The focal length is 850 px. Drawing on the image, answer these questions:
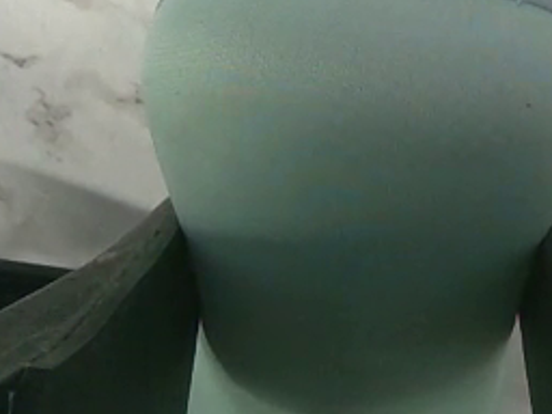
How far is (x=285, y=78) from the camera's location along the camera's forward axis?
100 mm

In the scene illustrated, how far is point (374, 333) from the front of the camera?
0.129 m

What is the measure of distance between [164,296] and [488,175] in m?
0.046

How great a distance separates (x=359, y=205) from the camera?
0.361ft

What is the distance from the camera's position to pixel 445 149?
0.333 feet

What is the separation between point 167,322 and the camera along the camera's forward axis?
0.388ft

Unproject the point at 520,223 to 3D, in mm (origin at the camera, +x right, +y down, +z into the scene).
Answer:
(32, 2, 110)

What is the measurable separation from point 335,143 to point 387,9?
18 millimetres

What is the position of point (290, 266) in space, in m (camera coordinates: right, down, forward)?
(0.002, 0.008, 0.121)

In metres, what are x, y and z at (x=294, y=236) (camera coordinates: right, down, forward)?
(0.003, 0.004, 0.117)

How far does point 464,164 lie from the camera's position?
0.103m

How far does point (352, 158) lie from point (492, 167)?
0.057 ft

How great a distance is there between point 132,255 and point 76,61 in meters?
0.127

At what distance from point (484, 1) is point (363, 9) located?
0.014 m

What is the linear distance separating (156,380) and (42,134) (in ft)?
0.505

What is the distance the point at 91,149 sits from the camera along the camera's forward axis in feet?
0.811

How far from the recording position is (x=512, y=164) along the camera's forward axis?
102 mm

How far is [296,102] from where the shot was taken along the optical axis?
0.332 ft
